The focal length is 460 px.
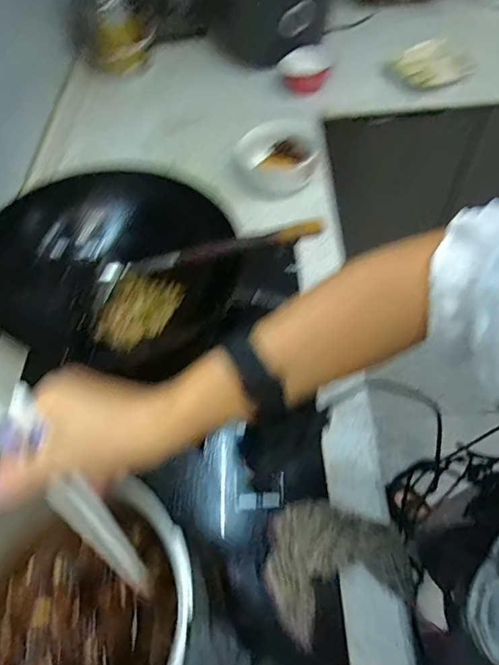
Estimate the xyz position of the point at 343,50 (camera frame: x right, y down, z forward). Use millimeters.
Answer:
(252, -761, 1207)

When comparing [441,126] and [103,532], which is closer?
[103,532]

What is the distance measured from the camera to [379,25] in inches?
44.49

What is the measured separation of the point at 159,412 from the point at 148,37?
1.09 m

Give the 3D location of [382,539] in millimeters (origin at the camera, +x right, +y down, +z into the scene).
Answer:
(150, 235, 525)

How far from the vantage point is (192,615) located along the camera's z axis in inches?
12.73

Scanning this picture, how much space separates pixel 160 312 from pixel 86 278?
0.11m

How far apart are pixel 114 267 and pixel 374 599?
0.50 meters

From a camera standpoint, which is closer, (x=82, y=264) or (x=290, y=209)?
(x=82, y=264)

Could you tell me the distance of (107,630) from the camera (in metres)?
0.43

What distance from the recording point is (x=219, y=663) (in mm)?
313

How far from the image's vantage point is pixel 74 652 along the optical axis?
0.42 metres

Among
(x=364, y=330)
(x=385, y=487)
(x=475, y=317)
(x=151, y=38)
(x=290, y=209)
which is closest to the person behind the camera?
(x=475, y=317)

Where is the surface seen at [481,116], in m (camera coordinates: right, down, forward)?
(0.526, -0.492, 1.022)

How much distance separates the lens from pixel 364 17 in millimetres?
1152

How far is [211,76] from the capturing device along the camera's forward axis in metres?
1.10

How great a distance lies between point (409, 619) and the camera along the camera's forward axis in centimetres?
49.1

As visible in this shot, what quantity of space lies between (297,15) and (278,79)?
0.458 feet

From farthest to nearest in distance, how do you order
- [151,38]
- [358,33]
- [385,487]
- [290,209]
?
[358,33] → [151,38] → [290,209] → [385,487]

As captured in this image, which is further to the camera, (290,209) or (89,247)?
(290,209)

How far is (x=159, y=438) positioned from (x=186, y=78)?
1077 mm

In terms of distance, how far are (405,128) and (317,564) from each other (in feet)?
3.29

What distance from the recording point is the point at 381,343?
0.32 meters
